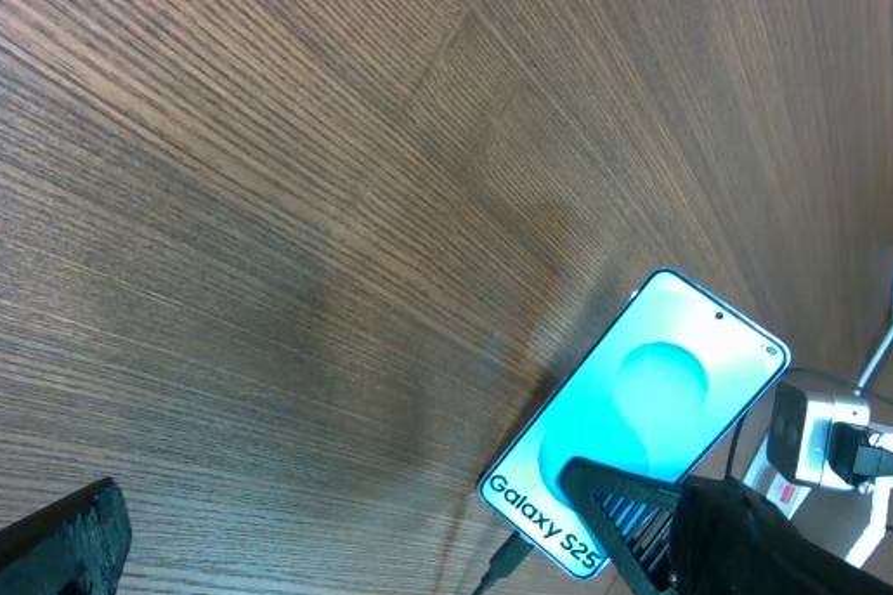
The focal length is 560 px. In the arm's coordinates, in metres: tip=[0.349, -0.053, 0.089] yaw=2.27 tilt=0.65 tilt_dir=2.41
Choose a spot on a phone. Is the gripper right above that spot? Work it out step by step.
Phone: pixel (682, 363)
Spot straight below the gripper: (202, 322)
Error right in the image ≈ 0.188 m
Error up in the image ≈ -0.044 m
Image right, in the arm's axes = (cos(yaw), sin(yaw)) = (cos(2.27), sin(2.27)) = (-0.644, 0.765)
Image up, in the arm's axes = (-sin(yaw), cos(yaw)) = (-0.765, -0.644)
Move = error right × image right + error up × image up = 0.188 × (-0.644, 0.765) + (-0.044) × (-0.765, -0.644) = (-0.087, 0.172) m
Goal = tip + move = (0.349, -0.053) + (-0.087, 0.172) = (0.262, 0.119) m
Length of the move = √((-0.087)² + 0.172²) = 0.193 m
Lined up (within 0.02 m)? 0.193 ≥ 0.02, so no
